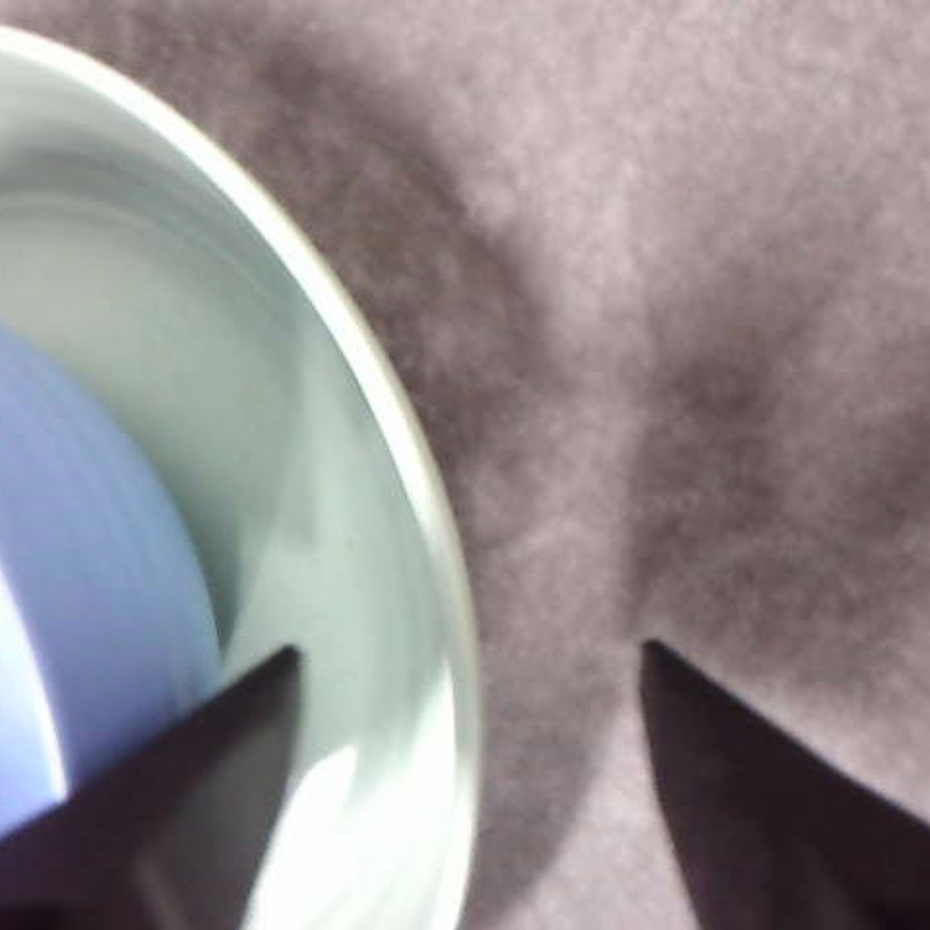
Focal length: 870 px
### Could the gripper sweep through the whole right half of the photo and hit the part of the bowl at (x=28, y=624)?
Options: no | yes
no

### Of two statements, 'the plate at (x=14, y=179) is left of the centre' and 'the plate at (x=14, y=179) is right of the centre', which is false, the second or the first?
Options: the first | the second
the second

